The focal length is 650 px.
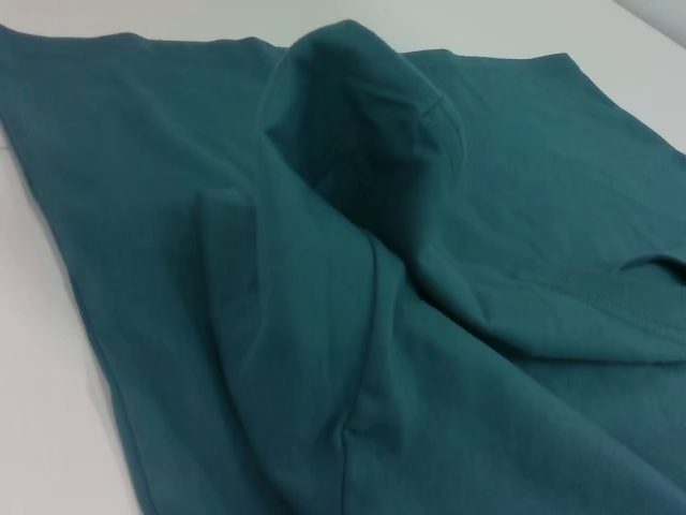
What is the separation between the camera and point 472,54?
611 mm

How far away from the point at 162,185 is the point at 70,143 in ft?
0.163

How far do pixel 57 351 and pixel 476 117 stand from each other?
366mm

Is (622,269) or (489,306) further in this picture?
(622,269)

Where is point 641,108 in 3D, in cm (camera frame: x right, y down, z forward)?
(29.7, -14.9, 64.2)

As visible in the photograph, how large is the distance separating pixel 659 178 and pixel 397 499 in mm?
401

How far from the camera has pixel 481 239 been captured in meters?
0.372

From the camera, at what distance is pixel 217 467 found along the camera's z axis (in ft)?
0.721

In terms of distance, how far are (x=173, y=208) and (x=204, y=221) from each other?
16mm

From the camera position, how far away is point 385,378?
9.59 inches

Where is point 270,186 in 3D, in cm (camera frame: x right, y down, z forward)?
(-2.4, -2.8, 23.6)

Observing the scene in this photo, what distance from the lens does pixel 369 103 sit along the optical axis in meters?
0.226

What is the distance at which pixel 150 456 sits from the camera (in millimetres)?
216

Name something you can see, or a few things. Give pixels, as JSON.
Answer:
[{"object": "cloth", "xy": [364, 279]}]

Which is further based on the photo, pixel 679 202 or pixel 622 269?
pixel 679 202

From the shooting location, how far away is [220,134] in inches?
14.69

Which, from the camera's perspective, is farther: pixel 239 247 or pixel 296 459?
pixel 239 247

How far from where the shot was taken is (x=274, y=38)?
1.639 ft
